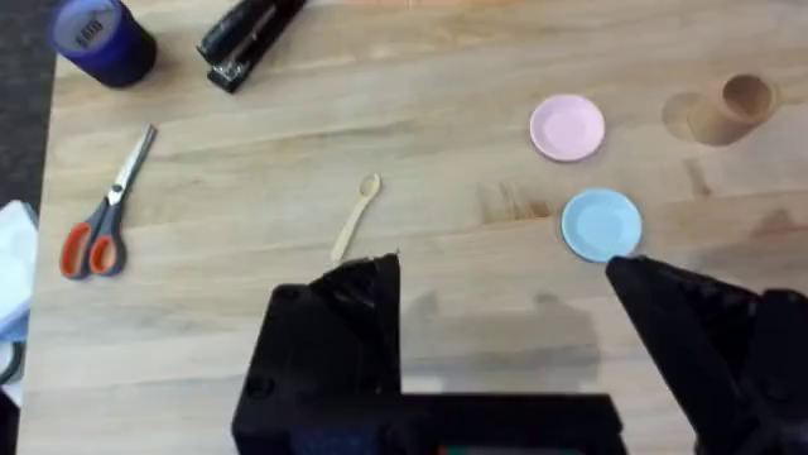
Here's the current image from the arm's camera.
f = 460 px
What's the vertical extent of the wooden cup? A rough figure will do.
6 cm
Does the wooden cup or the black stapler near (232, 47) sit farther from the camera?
the black stapler
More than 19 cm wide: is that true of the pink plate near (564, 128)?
no
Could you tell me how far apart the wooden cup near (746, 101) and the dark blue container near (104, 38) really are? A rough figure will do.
71 cm
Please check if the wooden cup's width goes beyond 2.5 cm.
yes
